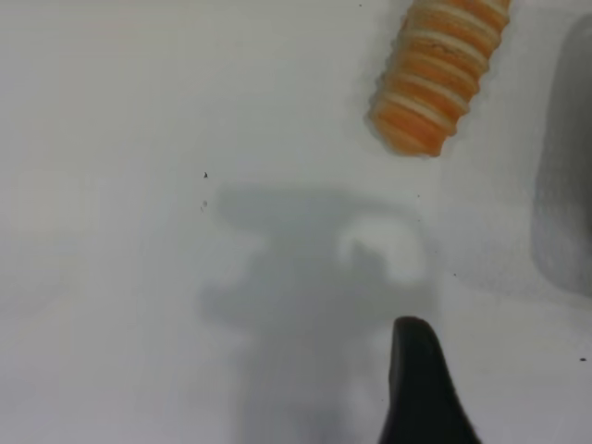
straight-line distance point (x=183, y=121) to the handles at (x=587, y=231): Not in this picture.
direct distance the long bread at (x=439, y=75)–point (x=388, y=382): 21.2 centimeters.
